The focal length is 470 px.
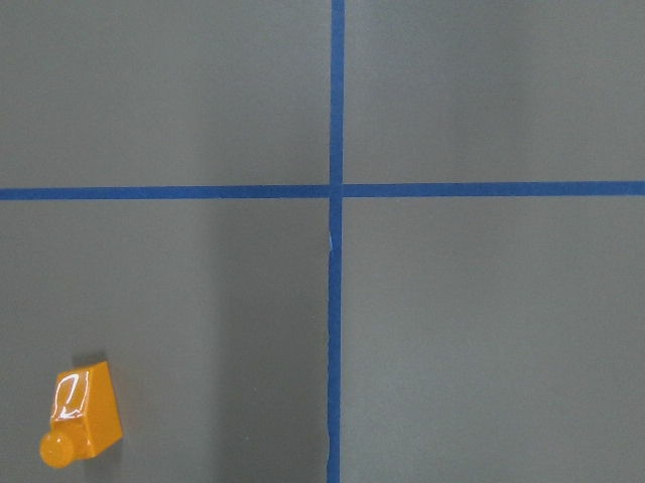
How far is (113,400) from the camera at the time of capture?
1.226 ft

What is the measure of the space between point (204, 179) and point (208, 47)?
0.10 metres

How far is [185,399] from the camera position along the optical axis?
1.206 ft

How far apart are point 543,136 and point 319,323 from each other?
0.687ft

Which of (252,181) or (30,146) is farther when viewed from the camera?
(30,146)

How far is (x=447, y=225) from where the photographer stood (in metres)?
0.34

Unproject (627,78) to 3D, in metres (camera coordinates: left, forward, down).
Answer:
(-0.209, 0.319, -0.111)

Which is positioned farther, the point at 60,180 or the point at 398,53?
the point at 60,180

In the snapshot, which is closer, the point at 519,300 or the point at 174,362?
the point at 519,300

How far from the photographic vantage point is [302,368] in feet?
1.16

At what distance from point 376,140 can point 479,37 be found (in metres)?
0.10

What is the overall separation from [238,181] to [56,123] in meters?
0.16

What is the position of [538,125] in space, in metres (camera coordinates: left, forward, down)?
(-0.151, 0.328, -0.081)

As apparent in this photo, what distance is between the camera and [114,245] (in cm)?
37.5

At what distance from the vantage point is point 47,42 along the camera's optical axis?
0.38 meters

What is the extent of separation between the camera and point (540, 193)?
32.8 cm

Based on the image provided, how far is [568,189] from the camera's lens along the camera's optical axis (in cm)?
32.6

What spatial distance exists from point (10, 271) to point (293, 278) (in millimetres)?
242

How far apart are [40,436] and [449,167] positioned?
0.40m

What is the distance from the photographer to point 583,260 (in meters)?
0.33

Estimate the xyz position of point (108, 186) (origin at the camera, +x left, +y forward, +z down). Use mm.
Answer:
(173, 375, -43)
